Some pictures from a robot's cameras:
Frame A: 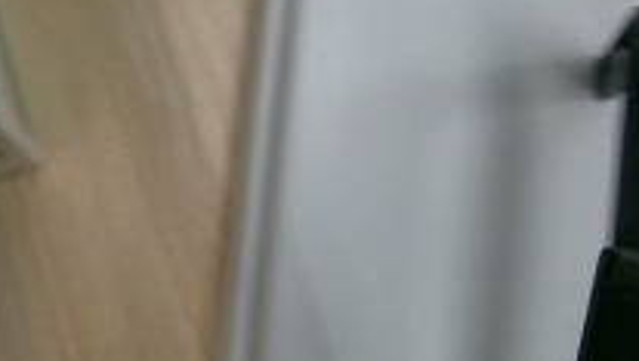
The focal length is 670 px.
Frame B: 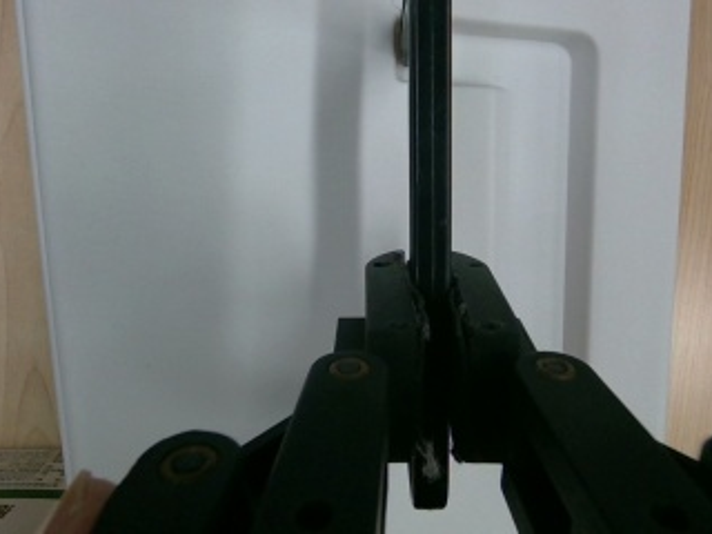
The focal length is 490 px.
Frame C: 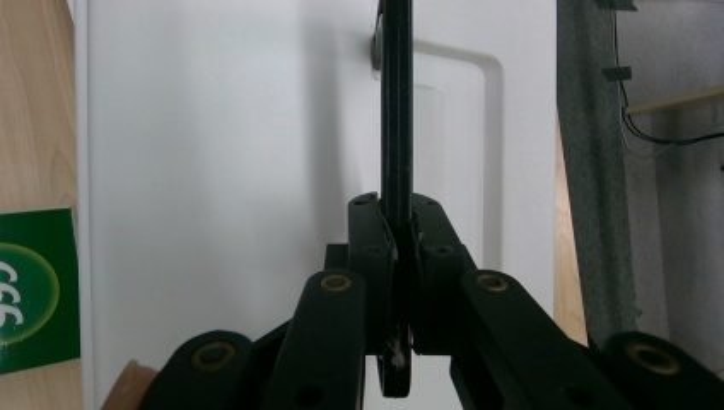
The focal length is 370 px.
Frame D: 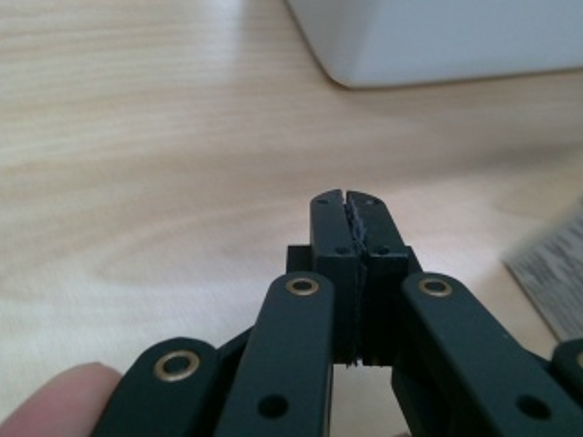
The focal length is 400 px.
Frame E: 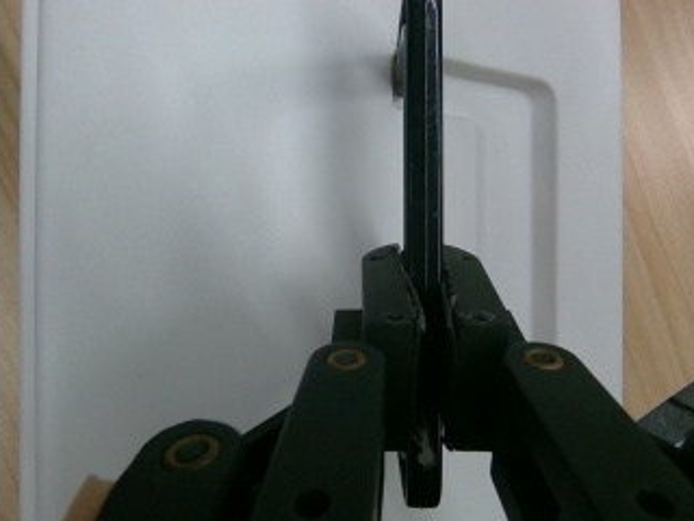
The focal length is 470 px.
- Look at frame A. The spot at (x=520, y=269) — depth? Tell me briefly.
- That's 185 millimetres.
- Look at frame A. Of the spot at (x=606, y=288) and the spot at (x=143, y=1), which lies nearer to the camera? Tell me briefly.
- The spot at (x=606, y=288), it seems.
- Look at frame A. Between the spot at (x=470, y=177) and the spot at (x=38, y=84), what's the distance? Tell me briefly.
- Roughly 117 millimetres.
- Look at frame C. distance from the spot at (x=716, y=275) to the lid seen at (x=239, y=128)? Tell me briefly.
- Around 2038 millimetres.
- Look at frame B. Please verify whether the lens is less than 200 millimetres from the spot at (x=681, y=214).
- no
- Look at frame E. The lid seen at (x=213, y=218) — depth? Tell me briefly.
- Looks like 180 millimetres.
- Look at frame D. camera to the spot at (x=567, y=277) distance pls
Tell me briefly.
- Depth: 127 millimetres.
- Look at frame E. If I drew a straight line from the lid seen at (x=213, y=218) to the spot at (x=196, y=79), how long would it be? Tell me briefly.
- Around 52 millimetres.
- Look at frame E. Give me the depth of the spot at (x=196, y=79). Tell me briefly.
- Estimated at 179 millimetres.
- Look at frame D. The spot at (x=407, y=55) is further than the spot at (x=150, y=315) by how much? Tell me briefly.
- By about 49 millimetres.
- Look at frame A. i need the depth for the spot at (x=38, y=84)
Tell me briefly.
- Approximately 175 millimetres.
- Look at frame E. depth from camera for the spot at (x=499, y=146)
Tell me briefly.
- Its depth is about 208 millimetres.
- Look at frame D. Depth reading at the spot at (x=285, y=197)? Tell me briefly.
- It's roughly 145 millimetres from the lens.
